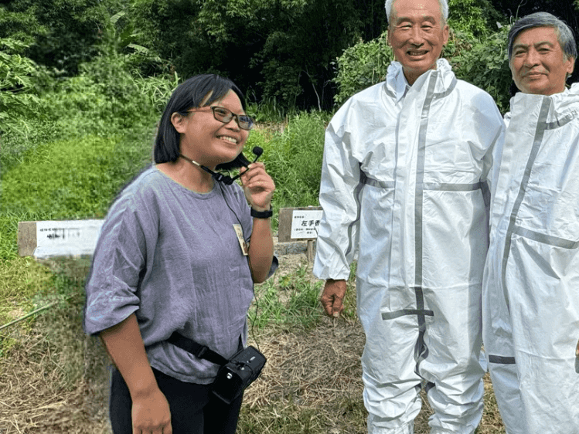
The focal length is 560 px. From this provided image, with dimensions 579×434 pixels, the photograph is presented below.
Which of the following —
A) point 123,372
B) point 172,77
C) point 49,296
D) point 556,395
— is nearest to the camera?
point 123,372

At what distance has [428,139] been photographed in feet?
6.16

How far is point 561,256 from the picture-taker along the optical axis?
1.58 m

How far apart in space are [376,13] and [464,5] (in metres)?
2.93

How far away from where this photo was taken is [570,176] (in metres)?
1.55

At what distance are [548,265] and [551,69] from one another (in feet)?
1.98

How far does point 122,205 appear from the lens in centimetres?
135

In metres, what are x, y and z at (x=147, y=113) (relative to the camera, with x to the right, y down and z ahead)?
(-2.14, -1.65, 9.09)

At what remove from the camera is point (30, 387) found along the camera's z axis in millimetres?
3148

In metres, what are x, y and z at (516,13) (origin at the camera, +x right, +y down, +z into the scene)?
(5.51, -4.93, 12.49)

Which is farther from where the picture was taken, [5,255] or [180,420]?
[5,255]

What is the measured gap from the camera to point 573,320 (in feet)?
5.20

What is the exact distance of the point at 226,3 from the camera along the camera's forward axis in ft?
44.1

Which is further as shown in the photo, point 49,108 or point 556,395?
point 49,108

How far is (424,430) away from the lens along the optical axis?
2.83 m

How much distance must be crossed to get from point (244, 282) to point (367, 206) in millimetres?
649

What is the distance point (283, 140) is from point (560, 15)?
31.5ft

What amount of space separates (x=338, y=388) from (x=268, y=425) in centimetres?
43

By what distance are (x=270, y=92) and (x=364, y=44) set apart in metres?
6.85

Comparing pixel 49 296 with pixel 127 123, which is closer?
pixel 49 296

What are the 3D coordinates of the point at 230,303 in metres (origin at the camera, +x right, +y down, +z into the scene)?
(-0.13, 0.20, 1.50)

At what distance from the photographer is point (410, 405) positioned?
2.07 metres

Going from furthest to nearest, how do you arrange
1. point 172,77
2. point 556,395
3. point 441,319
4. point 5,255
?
point 172,77
point 5,255
point 441,319
point 556,395
